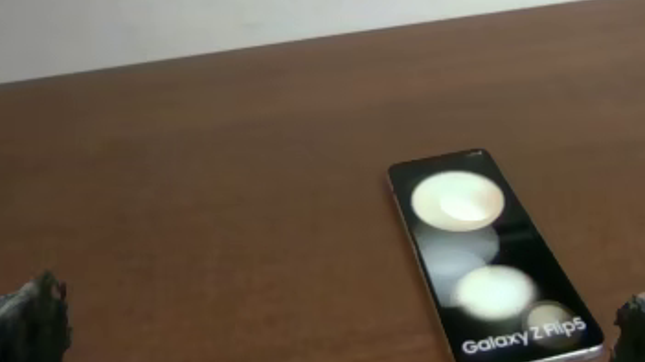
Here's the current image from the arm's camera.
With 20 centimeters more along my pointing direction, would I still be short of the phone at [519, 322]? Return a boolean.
False
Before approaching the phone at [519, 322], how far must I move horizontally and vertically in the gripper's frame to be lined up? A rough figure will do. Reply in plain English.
To line the gripper up with the phone at [519, 322] in its own frame, it should move 0.08 meters to the right and 0.15 meters down.
